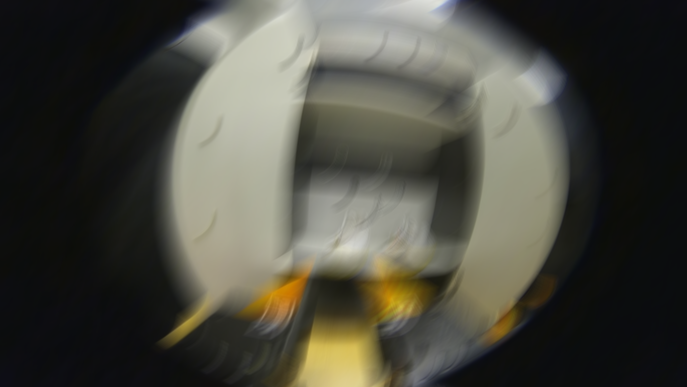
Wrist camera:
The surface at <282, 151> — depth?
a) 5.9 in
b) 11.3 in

b

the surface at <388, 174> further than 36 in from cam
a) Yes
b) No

b

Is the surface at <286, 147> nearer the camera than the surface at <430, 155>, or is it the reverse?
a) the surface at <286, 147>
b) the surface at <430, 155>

a

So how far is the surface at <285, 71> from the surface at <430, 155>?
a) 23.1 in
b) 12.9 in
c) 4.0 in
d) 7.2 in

a

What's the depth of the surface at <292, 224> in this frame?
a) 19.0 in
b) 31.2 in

a

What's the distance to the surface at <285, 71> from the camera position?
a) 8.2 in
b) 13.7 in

a

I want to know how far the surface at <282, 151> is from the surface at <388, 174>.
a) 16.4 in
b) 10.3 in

a

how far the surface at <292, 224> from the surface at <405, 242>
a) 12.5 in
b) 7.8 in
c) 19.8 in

a

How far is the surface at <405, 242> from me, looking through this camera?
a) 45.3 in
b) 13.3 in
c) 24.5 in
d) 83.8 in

b

